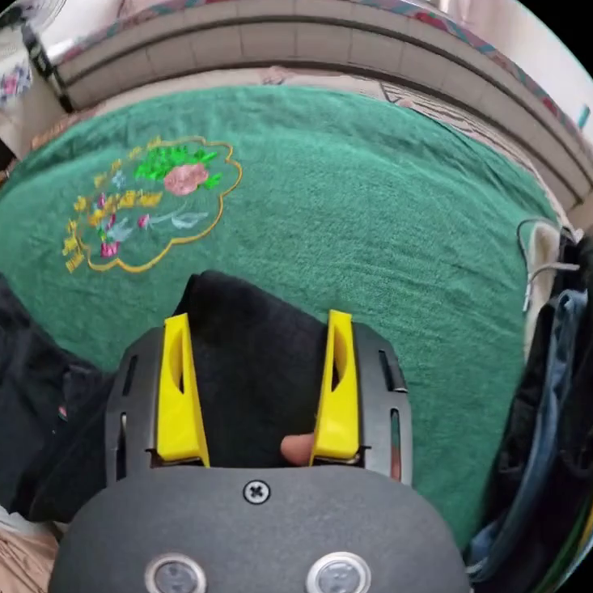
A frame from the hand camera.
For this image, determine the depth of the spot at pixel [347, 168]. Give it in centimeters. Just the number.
35.9
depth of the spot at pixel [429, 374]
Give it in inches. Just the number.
9.7
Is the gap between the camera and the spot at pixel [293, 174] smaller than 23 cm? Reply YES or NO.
NO
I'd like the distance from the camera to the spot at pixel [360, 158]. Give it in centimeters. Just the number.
37.9
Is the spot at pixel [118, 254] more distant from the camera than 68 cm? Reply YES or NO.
NO
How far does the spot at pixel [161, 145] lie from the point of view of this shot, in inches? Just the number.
15.7
